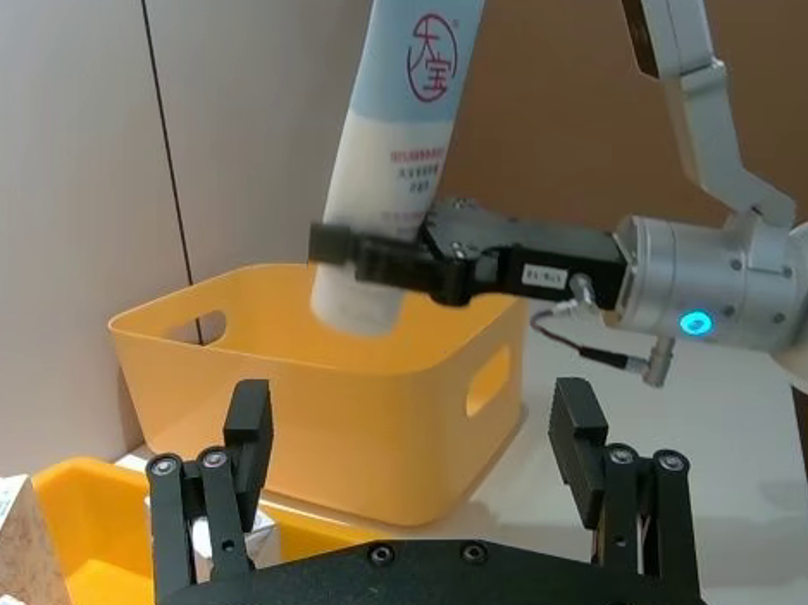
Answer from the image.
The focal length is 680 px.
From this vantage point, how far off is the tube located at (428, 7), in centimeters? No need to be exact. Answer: 28 centimeters.
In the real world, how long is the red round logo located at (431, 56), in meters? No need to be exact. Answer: 0.04 meters.
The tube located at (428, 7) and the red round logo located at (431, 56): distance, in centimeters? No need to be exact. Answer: 2 centimeters.
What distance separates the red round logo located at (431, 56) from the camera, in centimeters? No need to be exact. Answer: 29 centimeters.
